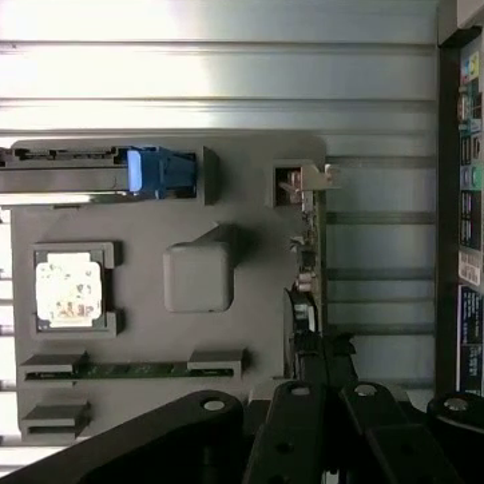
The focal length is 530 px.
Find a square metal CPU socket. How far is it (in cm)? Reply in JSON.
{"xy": [75, 309], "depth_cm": 34.9}
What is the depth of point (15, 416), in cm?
37.3
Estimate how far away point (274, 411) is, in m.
0.098
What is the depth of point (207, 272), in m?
0.226
